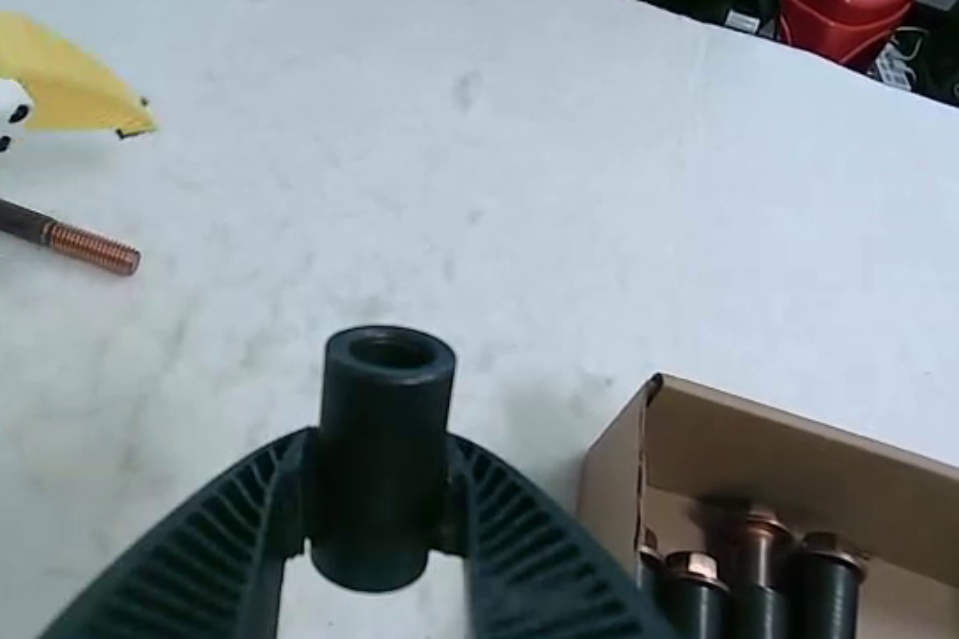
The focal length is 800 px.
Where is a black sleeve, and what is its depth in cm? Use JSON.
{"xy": [384, 448], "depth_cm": 12.2}
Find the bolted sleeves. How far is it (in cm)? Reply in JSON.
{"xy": [747, 599], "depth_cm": 22.7}
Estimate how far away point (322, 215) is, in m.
0.30
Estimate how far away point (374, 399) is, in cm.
11.9
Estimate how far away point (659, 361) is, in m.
0.29
